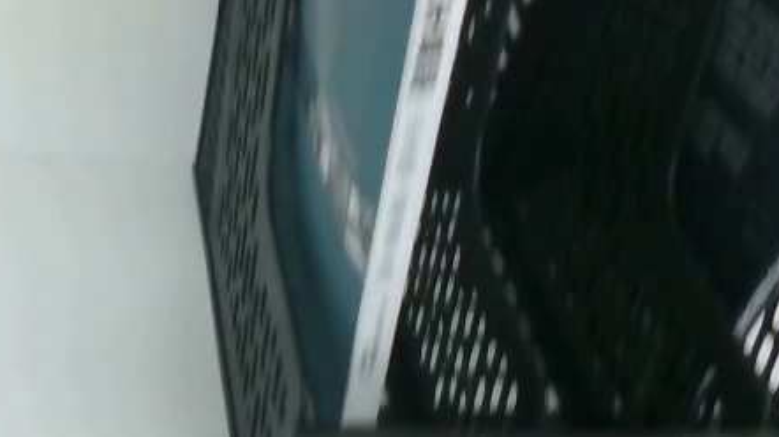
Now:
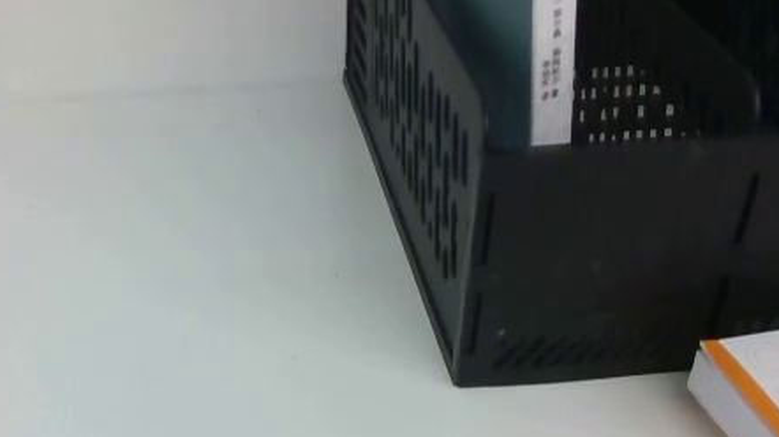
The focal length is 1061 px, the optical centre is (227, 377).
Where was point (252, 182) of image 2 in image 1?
[88, 293]
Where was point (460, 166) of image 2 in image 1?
[279, 401]
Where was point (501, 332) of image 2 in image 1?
out of view
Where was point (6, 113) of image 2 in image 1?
out of view
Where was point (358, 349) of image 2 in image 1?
out of view
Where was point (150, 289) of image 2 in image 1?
out of view
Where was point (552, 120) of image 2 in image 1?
[365, 383]
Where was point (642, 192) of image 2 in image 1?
out of view
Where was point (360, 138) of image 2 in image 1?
[201, 248]
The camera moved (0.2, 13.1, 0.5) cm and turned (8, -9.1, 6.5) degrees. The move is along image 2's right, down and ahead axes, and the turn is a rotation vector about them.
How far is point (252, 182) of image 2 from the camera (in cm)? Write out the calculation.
Match in image 1: (88, 293)
Lens distortion: small
Corrected for the turn = (88, 293) rotated by (-8, 9.1, -6.5) degrees = (257, 448)
Shift in y = 448 - 182 = 266 px
Pixels from centre = 448 - 377 = 71 px
Depth = (focal length * move down - pixels from centre * move ahead) / shift = (1061 * 13.1 - 71 * 0.5) / 266 = (13899.1 - 35.5) / 266 = 13863.6 / 266 = 52.1 cm
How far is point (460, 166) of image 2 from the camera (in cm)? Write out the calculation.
Match in image 1: (279, 401)
Lens distortion: small
Corrected for the turn = (279, 401) rotated by (-8, 9.1, -6.5) degrees = (463, 537)
Shift in y = 537 - 166 = 371 px
Pixels from centre = 537 - 377 = 160 px
Depth = (focal length * move down - pixels from centre * move ahead) / shift = (1061 * 13.1 - 160 * 0.5) / 371 = (13899.1 - 80) / 371 = 13819.1 / 371 = 37.2 cm
